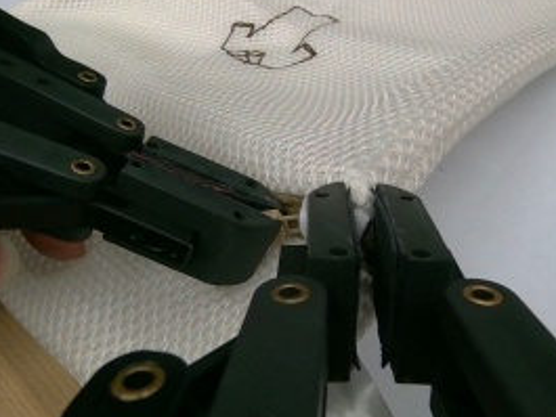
Prompt: Checking: how far is pixel x=533, y=193 from my camera right now?
(1) 17.9 cm
(2) 6.5 cm
(3) 3.9 cm
(4) 10.8 cm
Response: (1) 17.9 cm

Prompt: camera distance: pixel x=414, y=401 less than pixel x=317, y=281?
(1) No
(2) Yes
Response: (1) No

Prompt: Camera-to-pixel x=328, y=78 range?
(1) 21.0 cm
(2) 3.3 cm
(3) 6.1 cm
(4) 11.4 cm
Response: (1) 21.0 cm

Prompt: Depth to pixel x=366, y=99, please.
(1) 18.4 cm
(2) 66.1 cm
(3) 34.9 cm
Response: (1) 18.4 cm

Prompt: What depth would a depth sensor at the camera report for pixel x=231, y=11?
(1) 25.7 cm
(2) 11.9 cm
Response: (1) 25.7 cm

Prompt: Q: distance between pixel x=231, y=11 and pixel x=328, y=78?
(1) 17.9 cm
(2) 8.4 cm
Response: (2) 8.4 cm

Prompt: What depth does the camera see pixel x=47, y=269 at?
(1) 3.9 cm
(2) 9.9 cm
(3) 6.2 cm
(4) 15.9 cm
Response: (4) 15.9 cm

Prompt: How long would a straight line from pixel x=414, y=401 to pixel x=366, y=99 be?
(1) 11.5 cm
(2) 7.2 cm
(3) 18.4 cm
Response: (1) 11.5 cm

